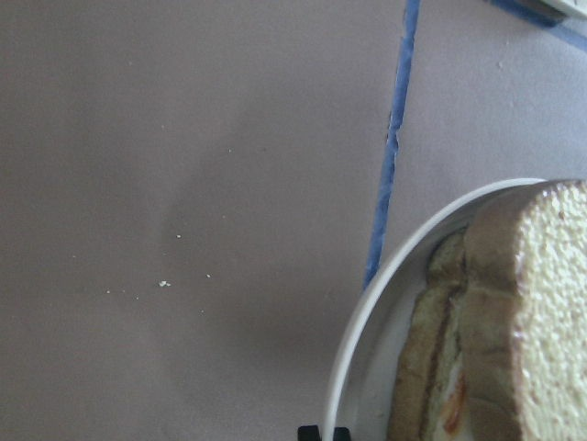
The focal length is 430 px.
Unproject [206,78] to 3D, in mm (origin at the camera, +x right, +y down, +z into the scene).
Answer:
(-43, -72, 212)

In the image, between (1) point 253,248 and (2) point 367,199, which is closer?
(1) point 253,248

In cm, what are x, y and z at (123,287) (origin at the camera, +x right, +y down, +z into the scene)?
(-8.2, 3.1, 20.4)

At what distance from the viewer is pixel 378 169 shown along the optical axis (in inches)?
10.21

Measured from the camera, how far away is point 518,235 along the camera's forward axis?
13.4cm

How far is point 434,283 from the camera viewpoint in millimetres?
170

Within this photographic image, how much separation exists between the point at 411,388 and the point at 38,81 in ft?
0.646

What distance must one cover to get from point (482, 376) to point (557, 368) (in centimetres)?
2.9

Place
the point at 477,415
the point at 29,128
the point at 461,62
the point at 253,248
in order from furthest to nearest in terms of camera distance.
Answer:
the point at 461,62
the point at 253,248
the point at 29,128
the point at 477,415

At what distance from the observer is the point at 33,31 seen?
17.9 cm

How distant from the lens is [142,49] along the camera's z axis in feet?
0.650

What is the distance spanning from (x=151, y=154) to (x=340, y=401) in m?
0.141

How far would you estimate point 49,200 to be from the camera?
188mm

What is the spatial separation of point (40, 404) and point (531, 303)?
0.208m

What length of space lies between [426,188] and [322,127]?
0.278 ft

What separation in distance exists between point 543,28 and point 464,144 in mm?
114

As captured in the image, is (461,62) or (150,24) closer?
(150,24)

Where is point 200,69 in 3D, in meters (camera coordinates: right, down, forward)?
(-0.046, -0.075, 0.210)

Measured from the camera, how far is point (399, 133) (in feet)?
0.864

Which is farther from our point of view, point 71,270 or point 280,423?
point 280,423

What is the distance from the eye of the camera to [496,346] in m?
0.133

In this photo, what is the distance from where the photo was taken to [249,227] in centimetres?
22.8

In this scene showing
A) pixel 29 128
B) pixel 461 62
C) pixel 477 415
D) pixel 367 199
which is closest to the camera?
pixel 477 415
